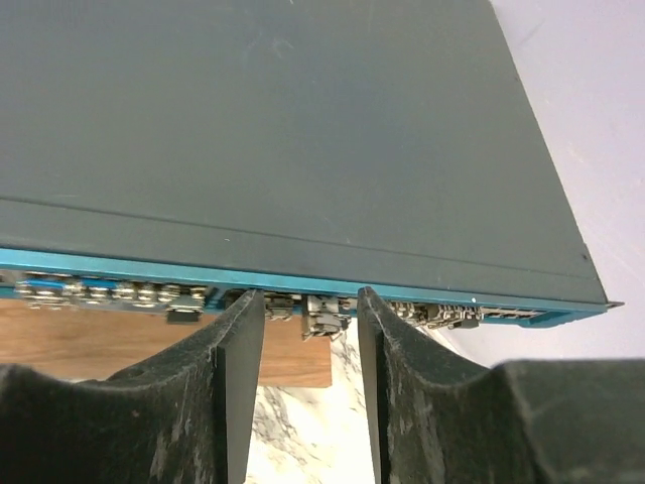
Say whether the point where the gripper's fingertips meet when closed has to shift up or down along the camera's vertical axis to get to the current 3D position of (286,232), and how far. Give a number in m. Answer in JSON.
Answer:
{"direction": "up", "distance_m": 0.024}

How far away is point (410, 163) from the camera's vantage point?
20.5 centimetres

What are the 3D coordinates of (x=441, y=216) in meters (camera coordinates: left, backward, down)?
(-0.059, -0.200, -0.015)

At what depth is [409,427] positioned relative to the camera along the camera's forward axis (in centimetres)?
6.4

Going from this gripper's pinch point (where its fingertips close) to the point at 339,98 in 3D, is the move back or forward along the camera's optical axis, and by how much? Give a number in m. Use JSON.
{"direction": "forward", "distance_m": 0.053}

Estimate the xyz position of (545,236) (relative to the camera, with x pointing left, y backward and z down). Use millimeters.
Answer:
(-131, -233, -5)

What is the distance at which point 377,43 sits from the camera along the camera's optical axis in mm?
238

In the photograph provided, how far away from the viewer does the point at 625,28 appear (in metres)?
0.301

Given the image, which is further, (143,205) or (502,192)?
(502,192)

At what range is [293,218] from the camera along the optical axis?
16.1 cm

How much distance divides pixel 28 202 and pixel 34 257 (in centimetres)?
1.8

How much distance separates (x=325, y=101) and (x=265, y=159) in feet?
0.174

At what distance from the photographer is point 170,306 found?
0.149m

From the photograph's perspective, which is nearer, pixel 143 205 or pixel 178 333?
pixel 143 205

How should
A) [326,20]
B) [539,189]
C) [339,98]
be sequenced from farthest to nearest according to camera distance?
[539,189] → [326,20] → [339,98]

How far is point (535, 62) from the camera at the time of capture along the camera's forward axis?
1.142 feet

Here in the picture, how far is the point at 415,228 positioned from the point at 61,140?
14.7 cm

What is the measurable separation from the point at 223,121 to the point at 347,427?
0.376m

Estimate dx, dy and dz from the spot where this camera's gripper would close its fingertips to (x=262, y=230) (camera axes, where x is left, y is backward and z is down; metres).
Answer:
(0.019, -0.004, -0.025)

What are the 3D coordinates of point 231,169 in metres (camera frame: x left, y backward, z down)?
(0.038, -0.157, -0.030)

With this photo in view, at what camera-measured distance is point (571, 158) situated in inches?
14.43

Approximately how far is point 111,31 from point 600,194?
0.403 meters

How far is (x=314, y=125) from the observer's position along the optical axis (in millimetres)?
187

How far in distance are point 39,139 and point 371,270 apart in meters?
0.129

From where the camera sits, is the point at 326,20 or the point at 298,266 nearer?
the point at 298,266

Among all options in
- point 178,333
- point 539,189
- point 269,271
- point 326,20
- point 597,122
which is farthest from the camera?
point 178,333

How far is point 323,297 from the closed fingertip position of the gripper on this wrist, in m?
0.017
